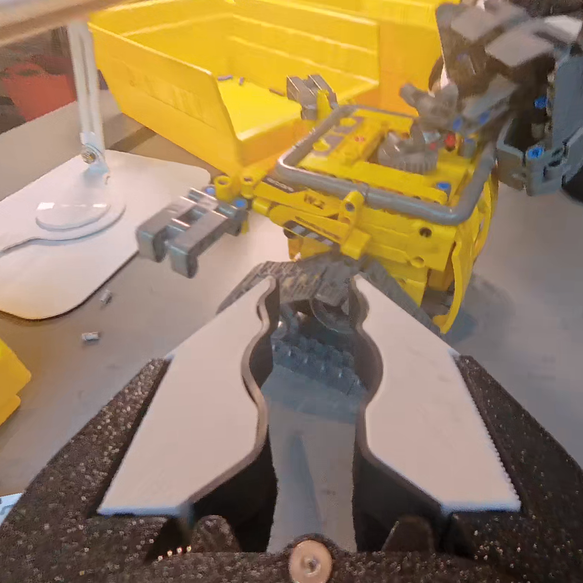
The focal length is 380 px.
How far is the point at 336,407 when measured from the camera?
0.220 metres

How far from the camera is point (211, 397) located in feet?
0.275

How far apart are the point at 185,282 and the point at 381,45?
14.00 inches

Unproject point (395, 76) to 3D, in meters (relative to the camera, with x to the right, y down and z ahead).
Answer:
(0.123, -0.248, 0.460)

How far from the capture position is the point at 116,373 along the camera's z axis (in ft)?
0.820

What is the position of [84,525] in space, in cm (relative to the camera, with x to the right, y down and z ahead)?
(-3.2, 3.7, 6.0)

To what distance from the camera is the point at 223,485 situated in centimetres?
6.5

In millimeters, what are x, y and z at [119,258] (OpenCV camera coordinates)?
(-137, -25, 328)

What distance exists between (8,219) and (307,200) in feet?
1.066

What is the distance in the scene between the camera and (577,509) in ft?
0.186

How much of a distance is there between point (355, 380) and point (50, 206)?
32.2 centimetres

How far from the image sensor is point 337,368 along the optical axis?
0.208 meters

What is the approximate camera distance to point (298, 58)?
0.516 meters

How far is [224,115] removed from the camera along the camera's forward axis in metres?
0.348

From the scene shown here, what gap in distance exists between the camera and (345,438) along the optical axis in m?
0.206
